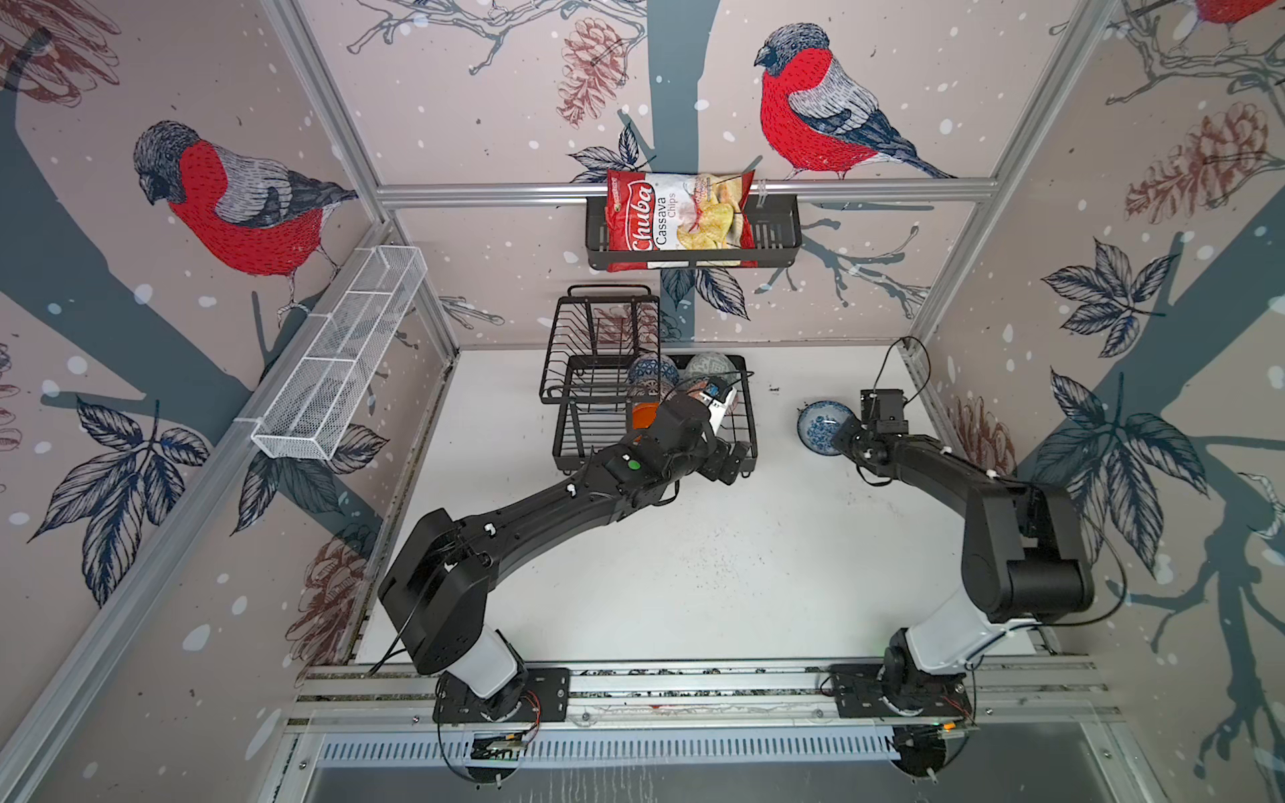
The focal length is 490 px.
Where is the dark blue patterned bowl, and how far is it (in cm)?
(654, 371), 114.0 cm
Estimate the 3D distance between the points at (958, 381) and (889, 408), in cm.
49.0
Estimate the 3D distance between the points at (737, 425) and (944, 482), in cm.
50.5
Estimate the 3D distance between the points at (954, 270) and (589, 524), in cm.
101.1
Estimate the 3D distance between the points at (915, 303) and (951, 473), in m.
0.764
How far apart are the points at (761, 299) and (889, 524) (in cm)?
58.5
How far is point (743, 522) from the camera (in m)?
0.934
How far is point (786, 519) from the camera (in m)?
0.940
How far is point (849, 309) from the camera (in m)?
1.230
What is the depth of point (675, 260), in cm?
92.8
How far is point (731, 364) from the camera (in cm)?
109.0
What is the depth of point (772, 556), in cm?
89.2
